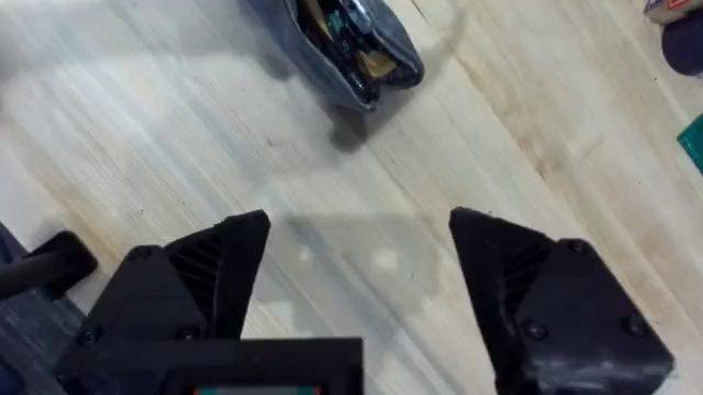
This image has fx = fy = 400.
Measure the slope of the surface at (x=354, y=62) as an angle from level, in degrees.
about 21°
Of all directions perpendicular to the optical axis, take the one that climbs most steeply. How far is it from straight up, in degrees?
about 82°
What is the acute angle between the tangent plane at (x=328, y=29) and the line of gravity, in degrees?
about 87°
